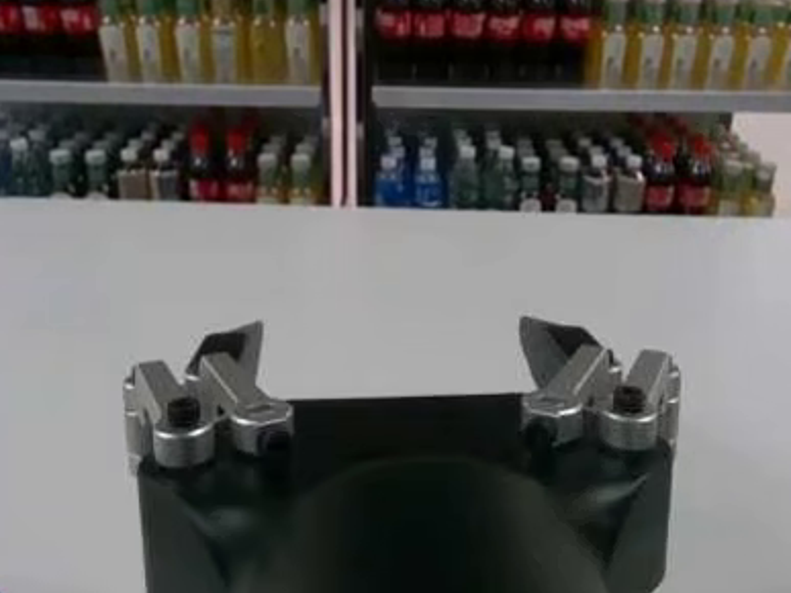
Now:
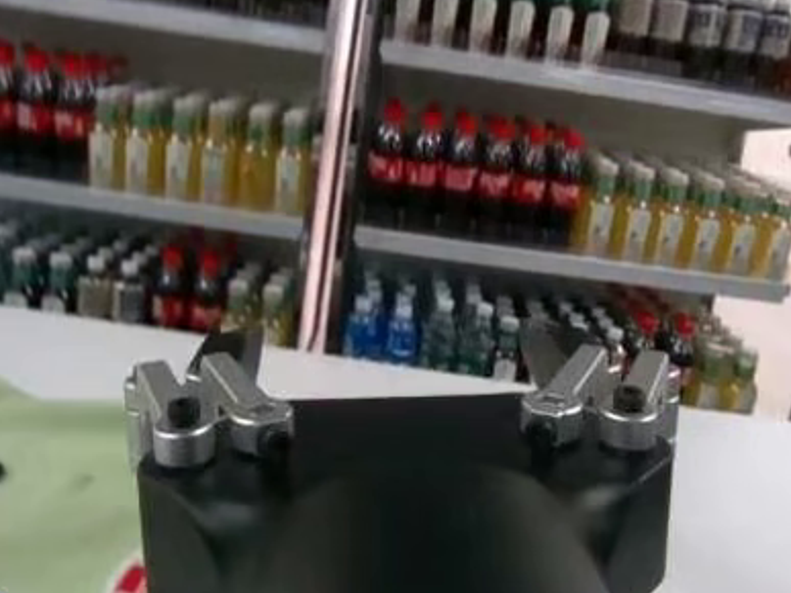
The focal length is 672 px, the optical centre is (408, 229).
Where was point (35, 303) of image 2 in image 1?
[79, 197]
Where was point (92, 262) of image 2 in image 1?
[126, 154]
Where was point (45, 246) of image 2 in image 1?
[79, 145]
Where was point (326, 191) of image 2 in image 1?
[338, 54]
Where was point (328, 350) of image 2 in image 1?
[361, 209]
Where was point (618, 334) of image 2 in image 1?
[636, 161]
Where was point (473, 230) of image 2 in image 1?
[487, 76]
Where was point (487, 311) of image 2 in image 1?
[508, 154]
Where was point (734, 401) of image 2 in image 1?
[754, 211]
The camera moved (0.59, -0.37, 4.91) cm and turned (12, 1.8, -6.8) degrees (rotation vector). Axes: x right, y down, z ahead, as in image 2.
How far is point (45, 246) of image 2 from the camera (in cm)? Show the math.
Same point in image 1: (79, 145)
Lens distortion: small
With the camera's turn undone = (79, 145) rotated by (-12, -1.8, 6.8) degrees = (60, 246)
Parallax in x = 60 - 45 = 15 px
Pixels from centre = 60 - 408 = -348 px
Depth = (focal length * move right - pixels from centre * move ahead) / parallax = (672 * 0.59 - (-348) * 4.91) / 15 = (396.48 - (-1708.68)) / 15 = 2105.16 / 15 = 140.3 cm
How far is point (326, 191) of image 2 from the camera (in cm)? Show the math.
Same point in image 1: (338, 54)
Lens distortion: small
With the camera's turn undone = (338, 54) rotated by (-12, -1.8, 6.8) degrees = (332, 190)
Parallax in x = 332 - 326 = 6 px, too small to triangulate
Depth by eye ≈ 120.0 cm
